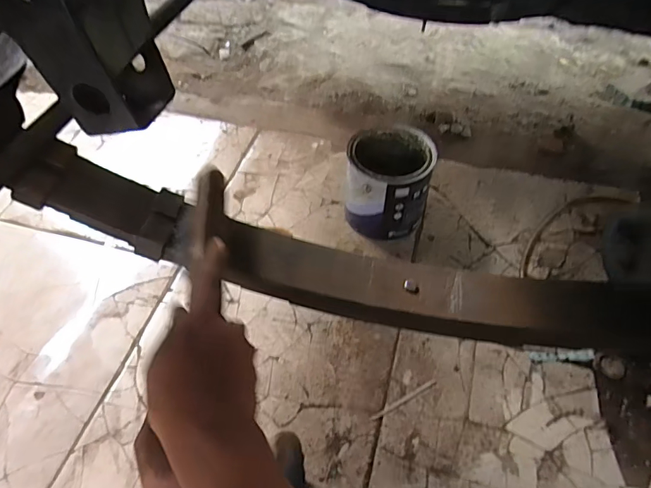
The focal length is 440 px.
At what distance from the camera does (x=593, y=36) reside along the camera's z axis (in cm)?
117.3

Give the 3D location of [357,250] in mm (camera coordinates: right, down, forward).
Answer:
(58, 11, 791)

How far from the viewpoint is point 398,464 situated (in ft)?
1.925

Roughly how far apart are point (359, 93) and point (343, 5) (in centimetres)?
43.9

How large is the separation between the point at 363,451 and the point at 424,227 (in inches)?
15.86

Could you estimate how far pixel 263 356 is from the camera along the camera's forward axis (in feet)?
2.237

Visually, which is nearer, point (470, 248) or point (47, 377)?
point (47, 377)

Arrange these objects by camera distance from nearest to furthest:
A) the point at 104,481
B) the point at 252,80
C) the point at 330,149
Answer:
1. the point at 104,481
2. the point at 330,149
3. the point at 252,80

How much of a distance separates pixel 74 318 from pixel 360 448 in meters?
0.499

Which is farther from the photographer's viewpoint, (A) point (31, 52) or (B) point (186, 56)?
(B) point (186, 56)

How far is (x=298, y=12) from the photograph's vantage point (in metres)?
1.241

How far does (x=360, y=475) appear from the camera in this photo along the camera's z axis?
57.8cm

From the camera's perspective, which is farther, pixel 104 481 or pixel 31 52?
pixel 104 481

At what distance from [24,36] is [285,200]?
60.5cm

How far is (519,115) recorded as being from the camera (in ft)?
3.175

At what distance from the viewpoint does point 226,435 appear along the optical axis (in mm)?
305

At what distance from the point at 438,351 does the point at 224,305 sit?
0.349 metres

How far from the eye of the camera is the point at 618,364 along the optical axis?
2.158 feet

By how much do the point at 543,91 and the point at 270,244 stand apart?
84.9 cm

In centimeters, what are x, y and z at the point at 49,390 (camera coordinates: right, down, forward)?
(-40.3, 21.5, 64.7)

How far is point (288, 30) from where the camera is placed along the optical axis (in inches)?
46.60

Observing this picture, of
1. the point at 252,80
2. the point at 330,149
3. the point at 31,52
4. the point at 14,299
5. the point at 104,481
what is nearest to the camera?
the point at 31,52

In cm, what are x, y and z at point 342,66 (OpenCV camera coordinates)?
(4.3, -44.3, 110.3)
